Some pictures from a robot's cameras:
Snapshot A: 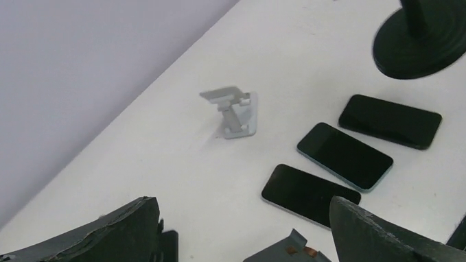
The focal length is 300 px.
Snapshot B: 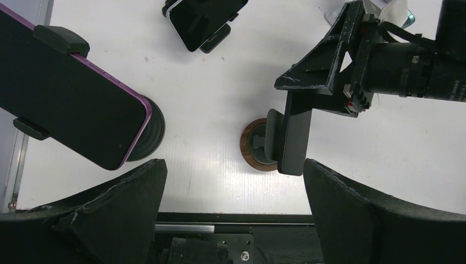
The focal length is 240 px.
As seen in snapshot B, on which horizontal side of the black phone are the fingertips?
right

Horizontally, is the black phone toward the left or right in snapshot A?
right

